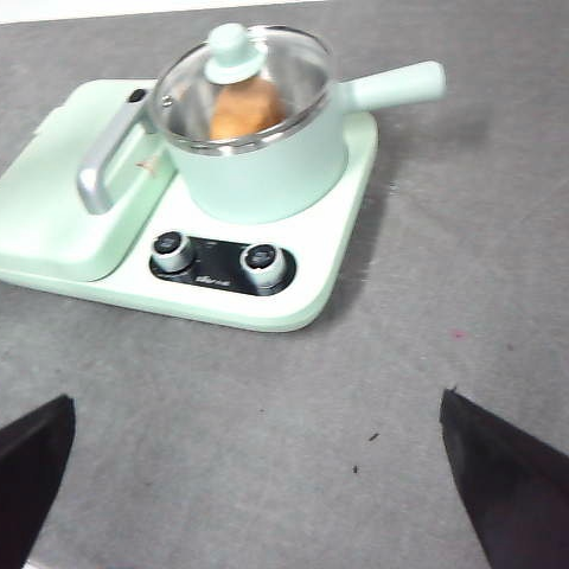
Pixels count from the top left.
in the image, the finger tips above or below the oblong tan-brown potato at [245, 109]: below
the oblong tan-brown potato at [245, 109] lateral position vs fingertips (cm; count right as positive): -0.9
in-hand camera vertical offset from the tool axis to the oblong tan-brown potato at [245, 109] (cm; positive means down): -4.6
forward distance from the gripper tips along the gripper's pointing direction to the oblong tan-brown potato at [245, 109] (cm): 34.6
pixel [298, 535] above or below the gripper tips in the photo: below
